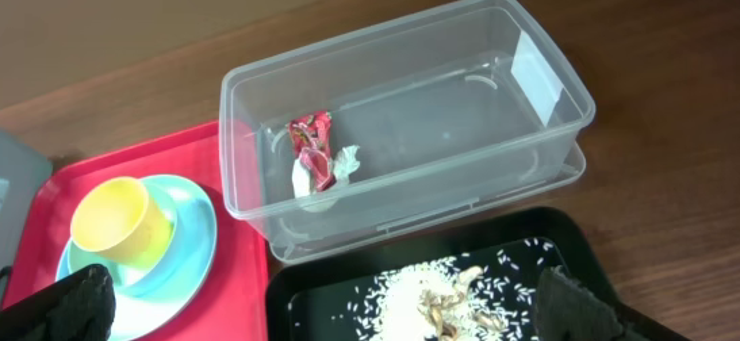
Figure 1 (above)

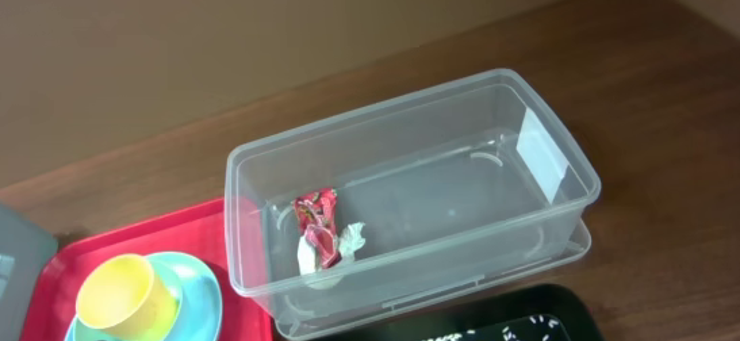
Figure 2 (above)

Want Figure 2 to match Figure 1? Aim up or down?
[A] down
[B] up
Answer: A
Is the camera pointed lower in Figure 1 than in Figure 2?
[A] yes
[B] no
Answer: A
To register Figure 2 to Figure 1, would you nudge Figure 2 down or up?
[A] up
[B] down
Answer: A
